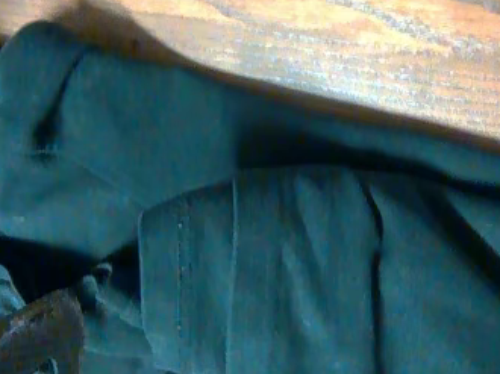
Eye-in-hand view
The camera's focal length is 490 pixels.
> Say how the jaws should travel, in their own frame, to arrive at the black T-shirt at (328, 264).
right: 0.1 inches, then down: 2.3 inches, then forward: 3.8 inches
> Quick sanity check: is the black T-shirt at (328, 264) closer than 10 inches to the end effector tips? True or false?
true
